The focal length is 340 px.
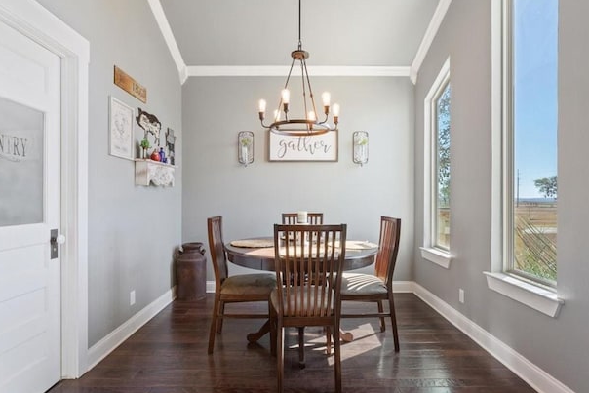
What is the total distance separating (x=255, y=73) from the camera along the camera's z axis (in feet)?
13.1

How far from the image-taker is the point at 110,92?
8.21ft

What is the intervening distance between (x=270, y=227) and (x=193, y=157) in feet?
4.07

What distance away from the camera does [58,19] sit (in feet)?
6.35

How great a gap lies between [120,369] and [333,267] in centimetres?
155

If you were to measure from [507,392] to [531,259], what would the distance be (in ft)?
2.69

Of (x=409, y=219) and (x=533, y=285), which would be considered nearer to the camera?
(x=533, y=285)

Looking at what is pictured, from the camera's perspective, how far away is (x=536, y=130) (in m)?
2.11

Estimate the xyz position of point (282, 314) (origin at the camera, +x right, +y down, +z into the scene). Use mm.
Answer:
(-71, 695, 1981)

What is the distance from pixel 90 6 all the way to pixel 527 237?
327 cm

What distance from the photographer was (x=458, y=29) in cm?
291

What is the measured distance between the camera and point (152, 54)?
10.5 ft

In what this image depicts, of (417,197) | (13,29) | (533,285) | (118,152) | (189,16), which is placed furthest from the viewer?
(417,197)

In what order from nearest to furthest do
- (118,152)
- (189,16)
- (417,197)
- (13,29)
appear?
(13,29), (118,152), (189,16), (417,197)

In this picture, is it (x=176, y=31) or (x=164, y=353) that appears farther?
(x=176, y=31)

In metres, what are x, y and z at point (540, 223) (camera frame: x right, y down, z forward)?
(1.54, 0.17, 2.08)

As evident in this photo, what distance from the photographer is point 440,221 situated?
140 inches

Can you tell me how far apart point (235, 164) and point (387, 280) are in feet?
7.52

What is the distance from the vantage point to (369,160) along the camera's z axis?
3.99 meters

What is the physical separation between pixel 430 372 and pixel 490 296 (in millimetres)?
731

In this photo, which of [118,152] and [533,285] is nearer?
[533,285]

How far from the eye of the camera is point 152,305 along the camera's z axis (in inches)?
125

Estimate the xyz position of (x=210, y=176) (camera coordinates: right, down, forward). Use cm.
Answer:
(-100, -24, 402)
